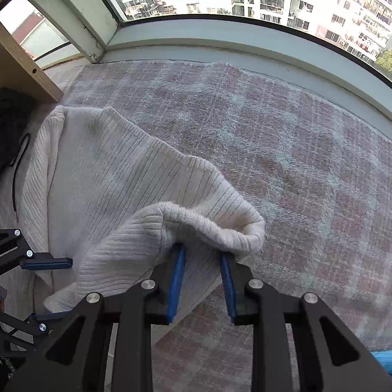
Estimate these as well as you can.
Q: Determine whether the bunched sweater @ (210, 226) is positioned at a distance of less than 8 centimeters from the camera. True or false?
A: false
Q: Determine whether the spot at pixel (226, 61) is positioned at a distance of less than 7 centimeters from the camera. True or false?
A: false
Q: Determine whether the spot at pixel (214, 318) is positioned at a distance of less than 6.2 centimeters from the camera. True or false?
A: false
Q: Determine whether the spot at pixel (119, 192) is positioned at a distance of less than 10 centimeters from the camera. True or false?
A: false
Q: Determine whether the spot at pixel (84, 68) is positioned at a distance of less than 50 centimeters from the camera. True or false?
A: true
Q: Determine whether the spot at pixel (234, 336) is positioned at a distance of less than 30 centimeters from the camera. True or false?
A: true
